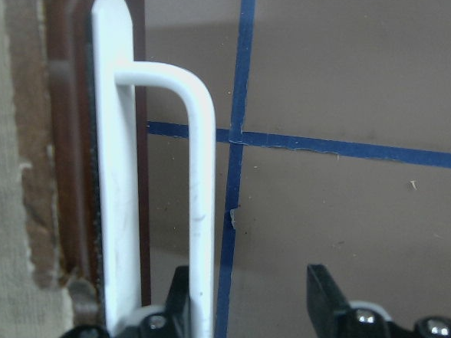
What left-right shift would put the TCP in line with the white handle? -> Should be 4.7 centimeters to the left.
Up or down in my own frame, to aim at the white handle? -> Head up to aim at the white handle.
